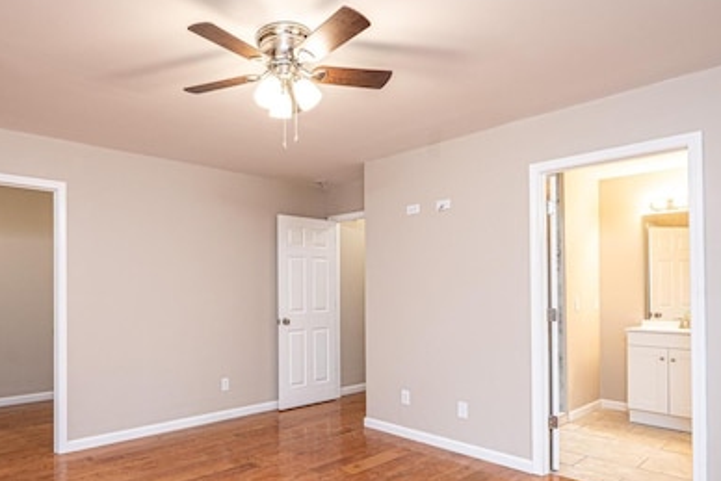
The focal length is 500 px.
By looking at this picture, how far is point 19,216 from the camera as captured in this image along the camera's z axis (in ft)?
17.2

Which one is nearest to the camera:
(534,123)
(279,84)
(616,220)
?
(279,84)

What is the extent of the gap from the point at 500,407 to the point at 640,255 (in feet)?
9.02

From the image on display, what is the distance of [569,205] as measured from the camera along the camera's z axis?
524cm

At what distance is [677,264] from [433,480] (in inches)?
138

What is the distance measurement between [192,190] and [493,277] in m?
2.74

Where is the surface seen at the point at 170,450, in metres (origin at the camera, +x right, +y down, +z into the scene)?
(-1.52, 1.67, 3.69)

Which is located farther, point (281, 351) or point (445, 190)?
point (281, 351)

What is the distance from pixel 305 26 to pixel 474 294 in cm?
242

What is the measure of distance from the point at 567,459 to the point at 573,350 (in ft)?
4.90

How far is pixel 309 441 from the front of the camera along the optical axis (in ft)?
13.4

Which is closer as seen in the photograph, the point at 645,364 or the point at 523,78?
the point at 523,78

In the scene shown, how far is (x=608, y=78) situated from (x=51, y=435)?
4.88 m

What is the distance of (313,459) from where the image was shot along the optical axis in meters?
3.64

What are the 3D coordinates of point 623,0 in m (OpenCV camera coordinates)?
(1.03, -0.96, 2.37)

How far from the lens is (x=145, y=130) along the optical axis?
3.60 meters

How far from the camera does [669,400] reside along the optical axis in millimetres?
4788

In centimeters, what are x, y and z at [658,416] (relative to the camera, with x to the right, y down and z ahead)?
(261, 161, 492)

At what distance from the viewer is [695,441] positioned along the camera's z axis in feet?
9.95

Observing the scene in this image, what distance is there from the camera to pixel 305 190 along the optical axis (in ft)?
18.7

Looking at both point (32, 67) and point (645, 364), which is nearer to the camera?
point (32, 67)

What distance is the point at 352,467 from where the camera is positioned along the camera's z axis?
3.52 m

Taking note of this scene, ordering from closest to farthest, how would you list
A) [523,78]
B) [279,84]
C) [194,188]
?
[279,84] < [523,78] < [194,188]
